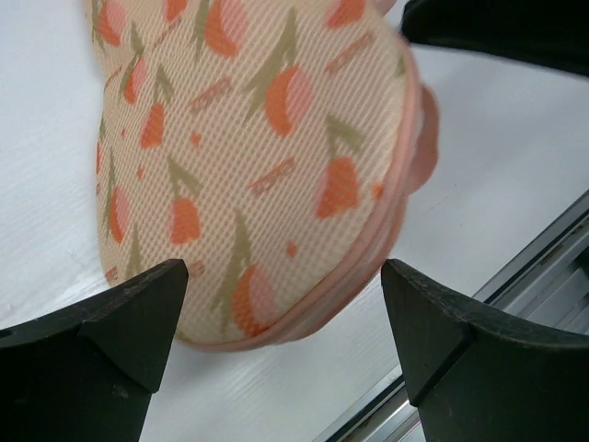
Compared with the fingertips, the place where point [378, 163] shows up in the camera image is higher.
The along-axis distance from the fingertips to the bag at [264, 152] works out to 4.1 centimetres.
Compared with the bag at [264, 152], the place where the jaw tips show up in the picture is lower.
